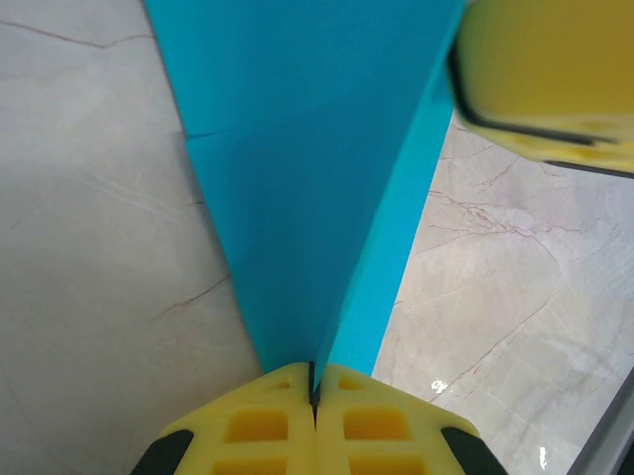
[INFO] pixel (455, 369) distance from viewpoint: 136 mm
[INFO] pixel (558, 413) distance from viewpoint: 189 mm
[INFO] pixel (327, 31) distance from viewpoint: 78 mm
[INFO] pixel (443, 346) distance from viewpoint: 132 mm
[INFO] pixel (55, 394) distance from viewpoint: 65 mm
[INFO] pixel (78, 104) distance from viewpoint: 67 mm
